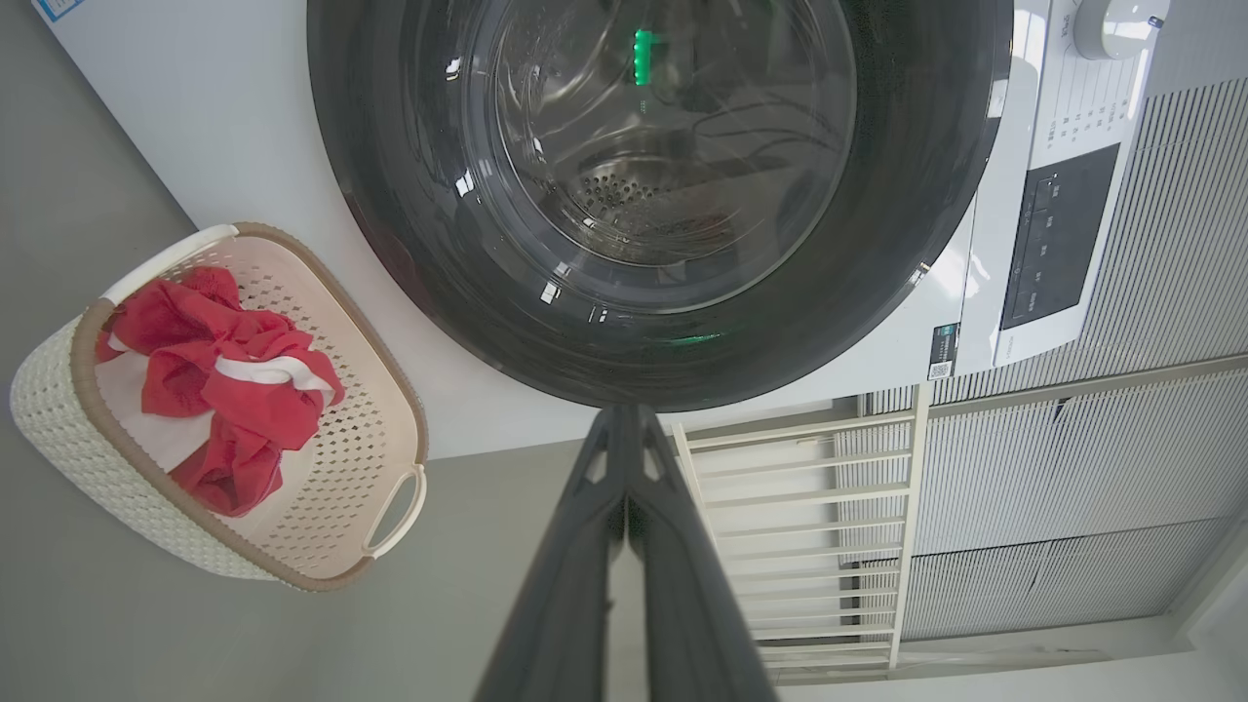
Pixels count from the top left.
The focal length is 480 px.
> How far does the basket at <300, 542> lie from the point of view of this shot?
It's 45.9 cm away.
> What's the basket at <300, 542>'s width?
Best guess: 28.7 cm.
